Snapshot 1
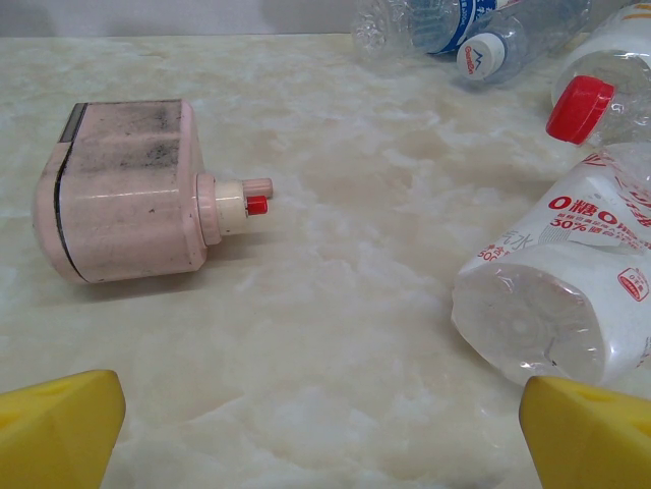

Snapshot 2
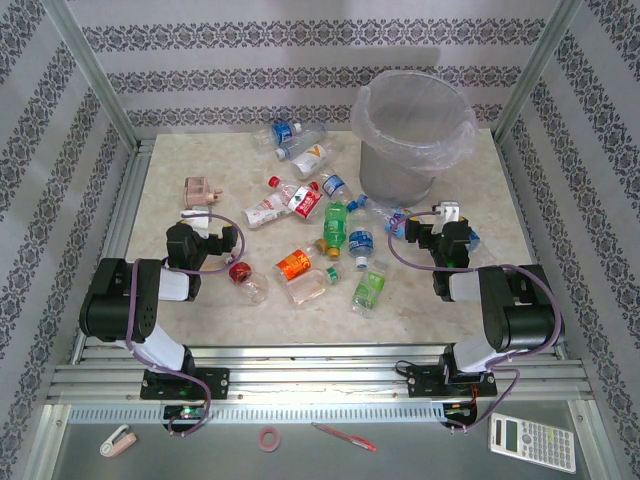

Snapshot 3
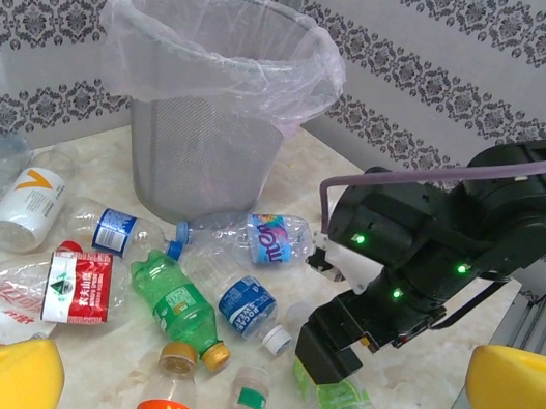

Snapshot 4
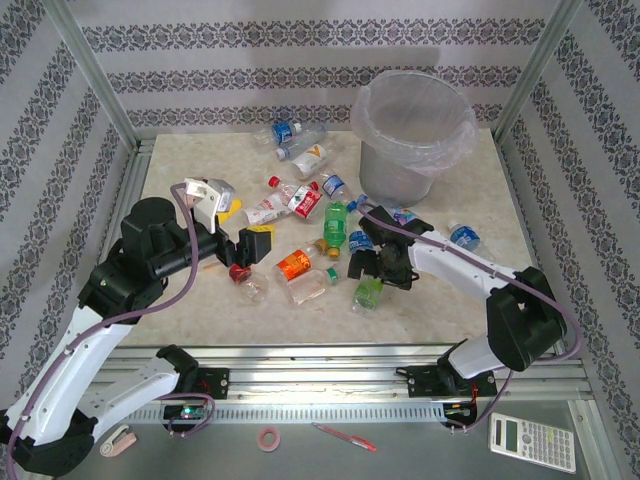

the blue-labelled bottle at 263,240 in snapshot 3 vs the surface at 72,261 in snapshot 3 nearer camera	surface at 72,261 in snapshot 3
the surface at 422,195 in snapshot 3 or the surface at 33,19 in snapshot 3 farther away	surface at 33,19 in snapshot 3
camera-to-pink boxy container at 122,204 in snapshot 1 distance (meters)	0.156
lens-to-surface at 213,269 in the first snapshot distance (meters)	0.200
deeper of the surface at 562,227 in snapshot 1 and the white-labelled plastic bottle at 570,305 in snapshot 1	surface at 562,227 in snapshot 1
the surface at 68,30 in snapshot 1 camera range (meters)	0.374
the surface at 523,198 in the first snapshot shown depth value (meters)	0.245
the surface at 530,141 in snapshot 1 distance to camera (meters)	0.288
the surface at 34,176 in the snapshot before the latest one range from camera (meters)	0.527
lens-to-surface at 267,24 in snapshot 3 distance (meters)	0.631
